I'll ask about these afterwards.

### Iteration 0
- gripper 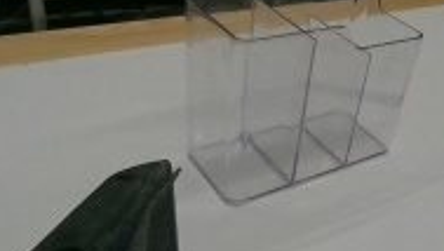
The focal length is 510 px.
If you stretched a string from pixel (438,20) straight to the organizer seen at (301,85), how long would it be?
38.5 centimeters
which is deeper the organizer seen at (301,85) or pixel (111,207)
the organizer seen at (301,85)
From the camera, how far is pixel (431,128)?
37.3 centimeters
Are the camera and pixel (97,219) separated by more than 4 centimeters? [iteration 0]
yes

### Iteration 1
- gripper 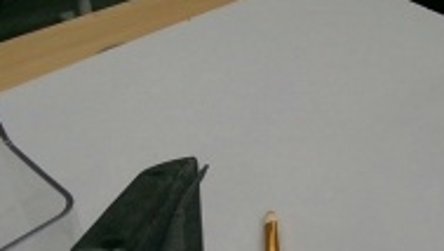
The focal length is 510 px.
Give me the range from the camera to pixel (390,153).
31.6 centimeters
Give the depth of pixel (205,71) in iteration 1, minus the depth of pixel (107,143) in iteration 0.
5.9 centimeters

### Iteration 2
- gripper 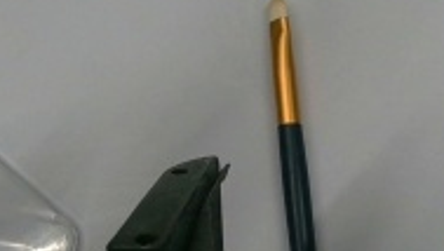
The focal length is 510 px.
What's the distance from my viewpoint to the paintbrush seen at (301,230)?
14.8 centimeters
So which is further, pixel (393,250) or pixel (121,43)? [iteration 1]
pixel (121,43)

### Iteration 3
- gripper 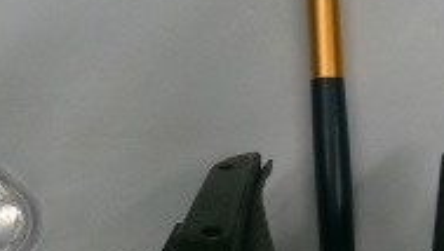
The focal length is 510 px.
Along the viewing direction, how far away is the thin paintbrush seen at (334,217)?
10.9 centimeters
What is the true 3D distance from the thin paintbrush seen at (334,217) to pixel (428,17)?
5.3 centimeters
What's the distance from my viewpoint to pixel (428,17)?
11.8 centimeters

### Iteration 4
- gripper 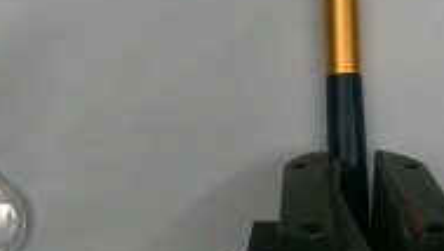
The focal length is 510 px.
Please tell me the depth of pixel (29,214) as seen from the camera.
11.7 centimeters
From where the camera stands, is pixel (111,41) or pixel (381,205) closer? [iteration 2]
pixel (381,205)

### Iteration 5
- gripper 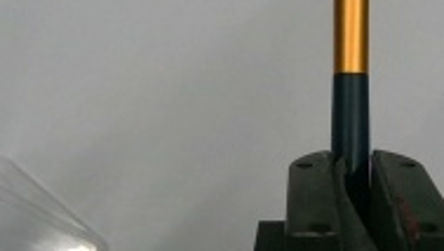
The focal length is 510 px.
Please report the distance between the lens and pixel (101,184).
18.8 centimeters
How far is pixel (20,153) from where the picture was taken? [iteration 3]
12.8 centimeters
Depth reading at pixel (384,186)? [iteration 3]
11.3 centimeters
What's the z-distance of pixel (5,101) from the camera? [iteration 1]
36.4 centimeters
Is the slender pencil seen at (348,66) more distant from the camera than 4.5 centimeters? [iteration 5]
yes
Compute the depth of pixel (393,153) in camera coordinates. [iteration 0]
34.2 centimeters
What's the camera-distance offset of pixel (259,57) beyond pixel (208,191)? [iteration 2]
7.8 centimeters
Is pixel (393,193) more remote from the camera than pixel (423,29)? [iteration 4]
no
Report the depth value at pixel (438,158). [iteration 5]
17.8 centimeters
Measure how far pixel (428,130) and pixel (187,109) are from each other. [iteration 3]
5.7 centimeters
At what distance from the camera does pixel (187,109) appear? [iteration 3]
12.4 centimeters
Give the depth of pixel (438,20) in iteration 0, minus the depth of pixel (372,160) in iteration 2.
41.6 centimeters
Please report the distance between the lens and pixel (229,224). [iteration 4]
11.1 centimeters
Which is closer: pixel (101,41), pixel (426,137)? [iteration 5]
pixel (426,137)
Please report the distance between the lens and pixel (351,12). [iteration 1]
47.3 centimeters
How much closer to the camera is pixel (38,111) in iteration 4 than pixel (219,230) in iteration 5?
5.6 centimeters
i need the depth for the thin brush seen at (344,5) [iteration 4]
10.7 centimeters
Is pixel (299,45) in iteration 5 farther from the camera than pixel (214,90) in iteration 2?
yes
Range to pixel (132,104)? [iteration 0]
37.8 centimeters
